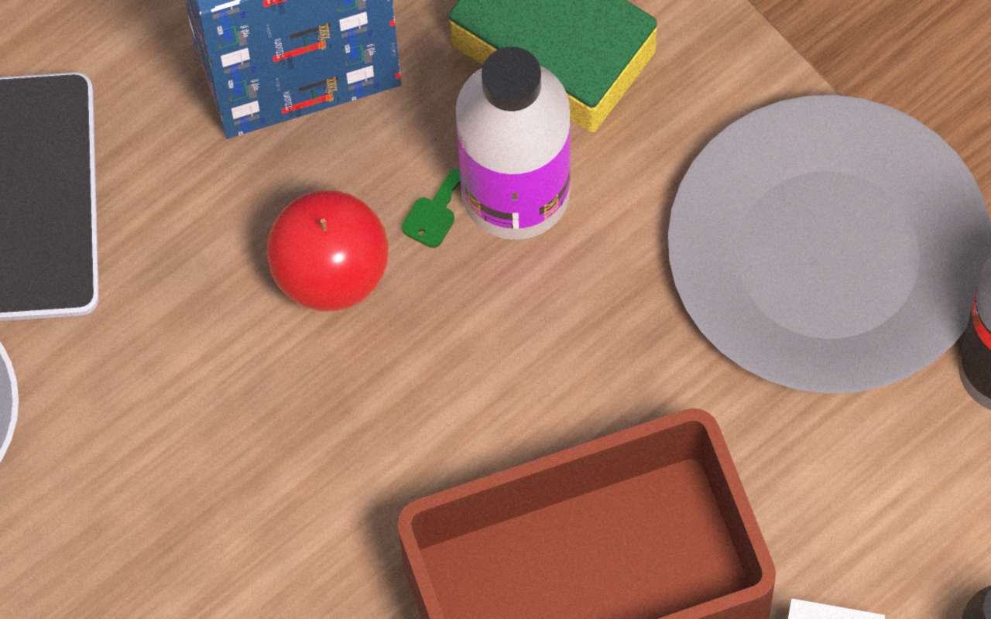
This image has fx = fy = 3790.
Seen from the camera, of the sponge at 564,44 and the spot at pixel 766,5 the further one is the spot at pixel 766,5.
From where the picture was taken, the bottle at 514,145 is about 6.3 feet away.
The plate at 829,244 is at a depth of 6.6 feet.
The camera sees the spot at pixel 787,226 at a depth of 6.6 feet.
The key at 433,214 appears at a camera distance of 6.7 feet.
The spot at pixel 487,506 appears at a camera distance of 6.3 feet.
